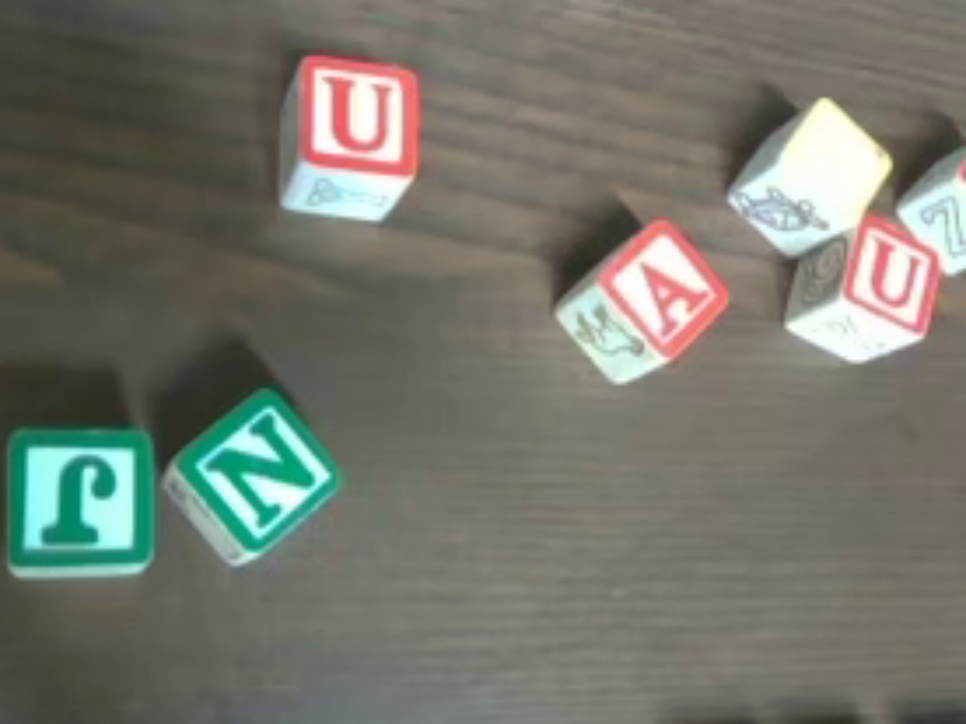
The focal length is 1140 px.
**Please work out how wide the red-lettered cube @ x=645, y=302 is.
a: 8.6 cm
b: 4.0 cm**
b

